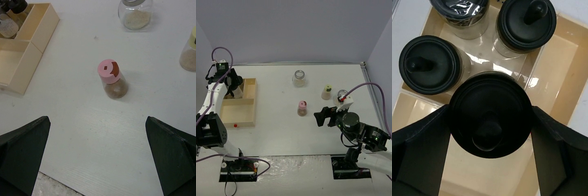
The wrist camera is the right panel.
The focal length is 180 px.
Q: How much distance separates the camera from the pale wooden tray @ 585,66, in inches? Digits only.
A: 10.3
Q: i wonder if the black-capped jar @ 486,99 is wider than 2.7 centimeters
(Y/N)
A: Y
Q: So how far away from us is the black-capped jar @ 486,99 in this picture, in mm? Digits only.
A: 127
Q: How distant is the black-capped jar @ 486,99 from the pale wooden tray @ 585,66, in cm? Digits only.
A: 19.3
